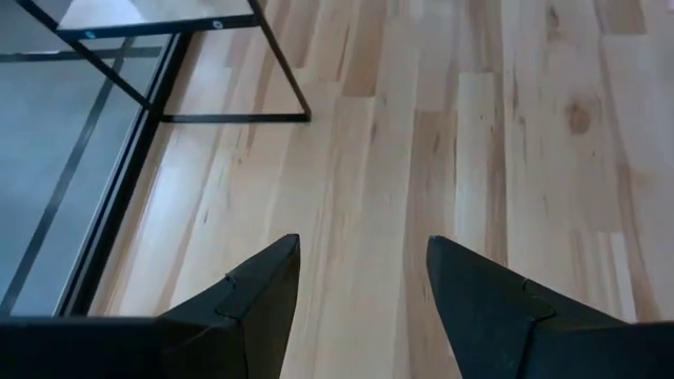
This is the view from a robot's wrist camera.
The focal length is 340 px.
Hey, which is nearer the camera, the spot at pixel (527, 318) or the spot at pixel (151, 153)?
1: the spot at pixel (527, 318)
2: the spot at pixel (151, 153)
Answer: 1
the depth at the spot at pixel (103, 197)?
1: 750 mm
2: 273 mm
3: 536 mm
4: 383 mm
Answer: 4
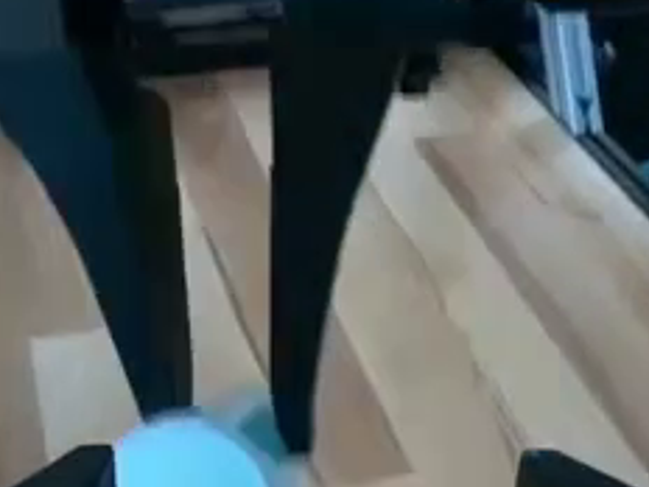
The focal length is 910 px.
Hey, which is nearer the camera, the spot at pixel (325, 68) or the spot at pixel (597, 289)?
1: the spot at pixel (597, 289)
2: the spot at pixel (325, 68)
Answer: 2
the depth at the spot at pixel (342, 96)?
1: 161 mm
2: 49 mm
3: 27 mm
4: 88 mm
Answer: 1
